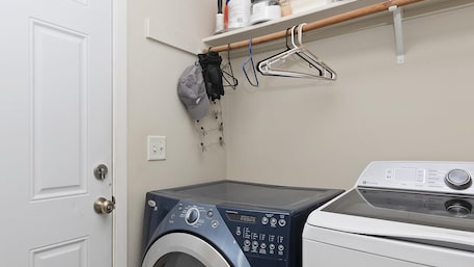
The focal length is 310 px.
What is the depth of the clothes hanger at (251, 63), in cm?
185.0
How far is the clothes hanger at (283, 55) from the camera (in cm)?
134.3
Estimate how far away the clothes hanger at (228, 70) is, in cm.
194.8
